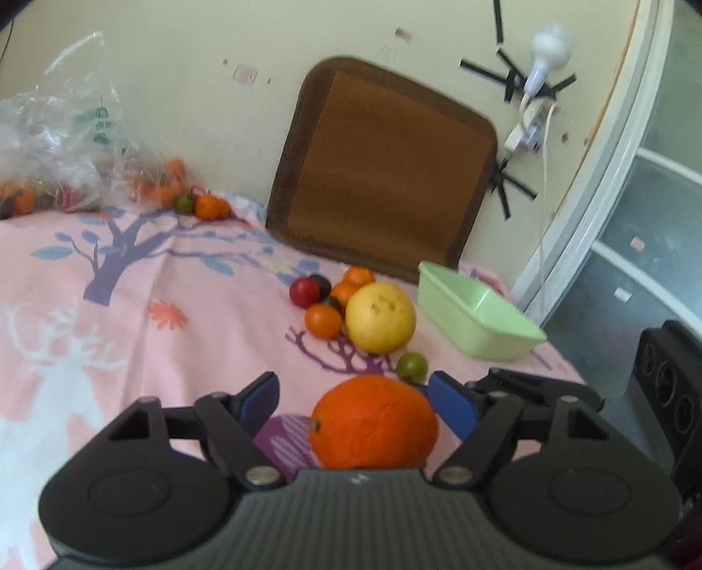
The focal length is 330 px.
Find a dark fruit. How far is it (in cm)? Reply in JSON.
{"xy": [303, 291], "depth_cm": 30.3}
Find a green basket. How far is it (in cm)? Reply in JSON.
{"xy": [483, 325], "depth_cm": 34.3}
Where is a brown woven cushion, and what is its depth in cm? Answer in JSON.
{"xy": [386, 165], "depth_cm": 51.3}
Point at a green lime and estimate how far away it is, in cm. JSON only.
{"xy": [413, 367], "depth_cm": 27.3}
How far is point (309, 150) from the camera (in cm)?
47.1
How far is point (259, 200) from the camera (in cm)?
50.2
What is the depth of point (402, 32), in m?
0.398
